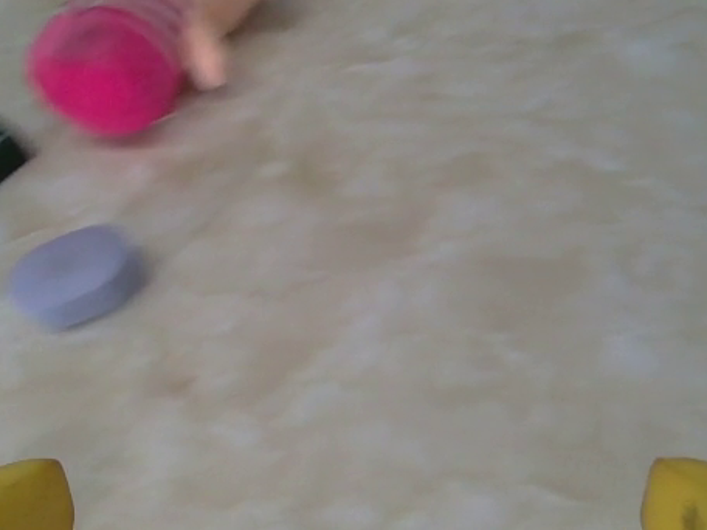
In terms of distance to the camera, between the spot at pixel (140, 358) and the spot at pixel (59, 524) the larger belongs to the spot at pixel (140, 358).
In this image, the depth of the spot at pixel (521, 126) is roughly 34.0 centimetres.
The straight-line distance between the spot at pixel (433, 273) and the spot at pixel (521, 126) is 10.9 centimetres.
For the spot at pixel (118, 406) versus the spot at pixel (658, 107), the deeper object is the spot at pixel (658, 107).
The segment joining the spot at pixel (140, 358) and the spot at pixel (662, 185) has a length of 27.1 centimetres.
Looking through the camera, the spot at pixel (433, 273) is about 29.4 centimetres away.
